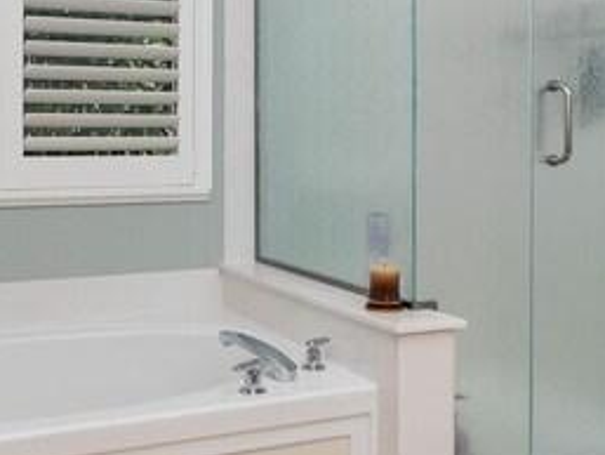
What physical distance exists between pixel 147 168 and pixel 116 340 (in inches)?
21.8

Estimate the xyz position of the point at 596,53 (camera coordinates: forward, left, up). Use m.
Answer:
(2.48, -0.83, 0.49)

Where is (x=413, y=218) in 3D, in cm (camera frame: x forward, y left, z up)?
(221, -27, 3)

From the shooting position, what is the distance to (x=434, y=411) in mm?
2165

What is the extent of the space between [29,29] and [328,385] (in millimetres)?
1396

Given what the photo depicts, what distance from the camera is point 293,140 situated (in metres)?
2.81

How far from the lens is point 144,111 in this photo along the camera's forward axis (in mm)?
2873

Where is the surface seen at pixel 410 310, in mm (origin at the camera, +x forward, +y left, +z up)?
(2221, -265, -199)

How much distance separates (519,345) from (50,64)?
5.24 feet

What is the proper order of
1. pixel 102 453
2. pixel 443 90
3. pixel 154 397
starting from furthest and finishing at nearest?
pixel 154 397
pixel 443 90
pixel 102 453

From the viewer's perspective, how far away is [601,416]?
260 centimetres

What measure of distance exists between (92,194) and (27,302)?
0.39 meters

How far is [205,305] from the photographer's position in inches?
119

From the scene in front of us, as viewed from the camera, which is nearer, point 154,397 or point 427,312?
point 427,312

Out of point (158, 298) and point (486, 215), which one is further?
point (158, 298)

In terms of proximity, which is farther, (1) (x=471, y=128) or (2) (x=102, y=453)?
(1) (x=471, y=128)

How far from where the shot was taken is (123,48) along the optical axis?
278cm

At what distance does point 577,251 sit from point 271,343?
2.96 ft

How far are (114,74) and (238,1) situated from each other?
51cm

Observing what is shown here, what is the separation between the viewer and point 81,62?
274 centimetres

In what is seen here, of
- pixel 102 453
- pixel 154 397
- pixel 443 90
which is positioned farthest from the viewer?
pixel 154 397

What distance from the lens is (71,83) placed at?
8.99 feet

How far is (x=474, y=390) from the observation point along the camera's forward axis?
2.38m
